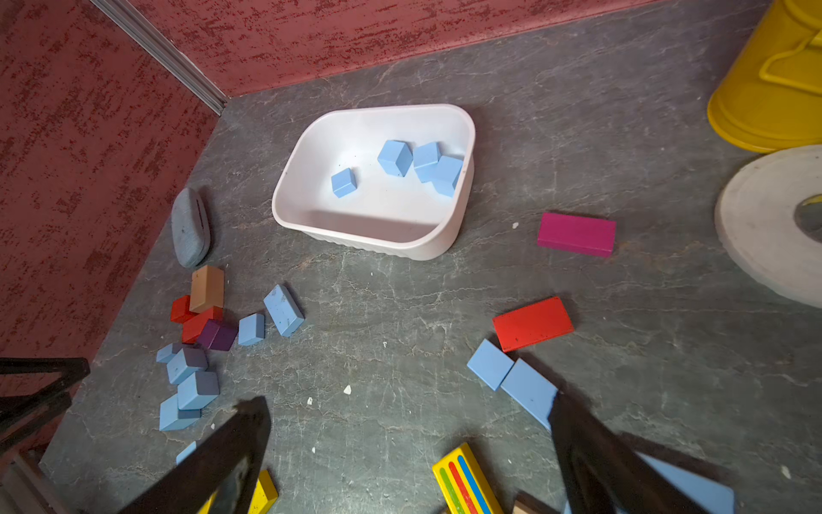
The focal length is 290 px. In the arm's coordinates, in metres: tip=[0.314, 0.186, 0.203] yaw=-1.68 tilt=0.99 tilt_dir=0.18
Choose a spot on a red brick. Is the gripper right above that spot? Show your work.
Red brick: at (532, 322)
Where the gripper would land: (492, 412)
Offset right in the picture: about 0.044 m
Offset up in the picture: about 0.066 m
Picture right, in the arm's axes = (cos(yaw), sin(yaw)) = (cos(-1.68), sin(-1.68)) = (-0.109, -0.994)
Picture up, in the arm's axes = (-sin(yaw), cos(yaw)) = (0.994, -0.109)
Move = offset right * picture right + offset up * picture up = 0.044 * (-0.109, -0.994) + 0.066 * (0.994, -0.109) = (0.061, -0.051) m
Target = tip + move = (0.314, 0.186) + (0.061, -0.051) = (0.375, 0.135) m
Distance to move = sqrt(0.061^2 + (-0.051)^2) = 0.080 m
Lined up (within 0.02 m)? 0.080 >= 0.02, so no
